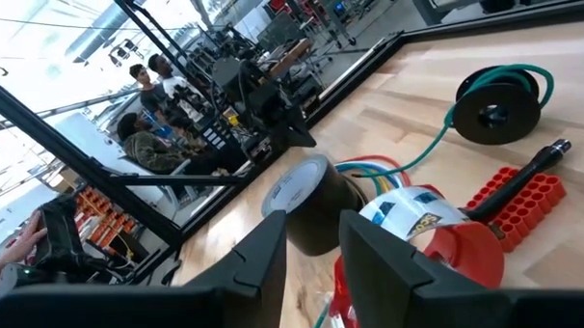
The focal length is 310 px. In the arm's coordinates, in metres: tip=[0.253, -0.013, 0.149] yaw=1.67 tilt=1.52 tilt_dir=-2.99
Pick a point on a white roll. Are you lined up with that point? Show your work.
White roll: pixel (409, 210)
Where the gripper would land if lowered vertically: below the image
Offset right in the image ≈ 0.024 m
Offset up in the image ≈ 0.075 m
Image right, in the arm's axes = (cos(yaw), sin(yaw)) = (cos(1.67), sin(1.67)) = (-0.099, 0.995)
Image up, in the arm's axes = (-sin(yaw), cos(yaw)) = (-0.995, -0.099)
Move = offset right * image right + offset up * image up = 0.024 * (-0.099, 0.995) + 0.075 * (-0.995, -0.099) = (-0.077, 0.016) m
Goal = tip + move = (0.253, -0.013) + (-0.077, 0.016) = (0.176, 0.003) m
Distance to move = sqrt((-0.077)^2 + 0.016^2) = 0.079 m
Lined up (within 0.02 m)? 0.079 >= 0.02, so no
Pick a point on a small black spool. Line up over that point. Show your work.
Small black spool: pixel (496, 111)
Where the gripper would land if lowered vertically: below the image
Offset right in the image ≈ 0.136 m
Offset up in the image ≈ 0.196 m
Image right, in the arm's axes = (cos(yaw), sin(yaw)) = (cos(1.67), sin(1.67)) = (-0.099, 0.995)
Image up, in the arm's axes = (-sin(yaw), cos(yaw)) = (-0.995, -0.099)
Move = offset right * image right + offset up * image up = 0.136 * (-0.099, 0.995) + 0.196 * (-0.995, -0.099) = (-0.208, 0.116) m
Goal = tip + move = (0.253, -0.013) + (-0.208, 0.116) = (0.045, 0.103) m
Distance to move = sqrt((-0.208)^2 + 0.116^2) = 0.238 m
Lined up already (within 0.02 m)? 0.238 >= 0.02, so no
